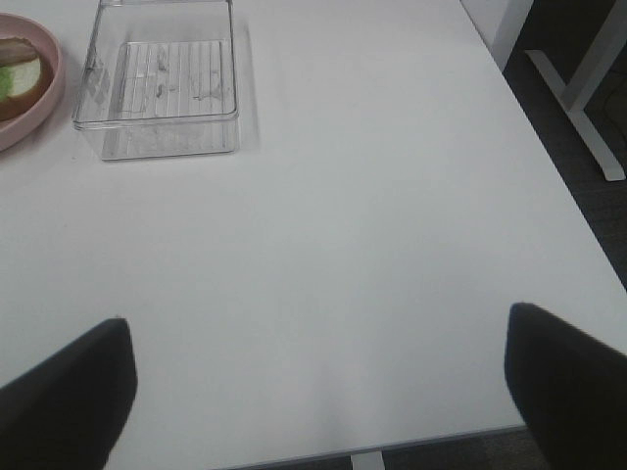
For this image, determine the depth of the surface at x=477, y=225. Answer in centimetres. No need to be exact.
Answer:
41 cm or so.
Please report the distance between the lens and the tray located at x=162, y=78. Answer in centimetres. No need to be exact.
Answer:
Somewhere near 50 cm.
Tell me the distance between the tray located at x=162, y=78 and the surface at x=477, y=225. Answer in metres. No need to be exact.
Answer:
0.34 m
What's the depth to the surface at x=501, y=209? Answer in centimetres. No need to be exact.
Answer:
Looks like 42 cm.
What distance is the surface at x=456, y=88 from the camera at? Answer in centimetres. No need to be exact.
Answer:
It's about 51 cm away.
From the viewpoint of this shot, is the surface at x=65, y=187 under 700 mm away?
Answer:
Yes
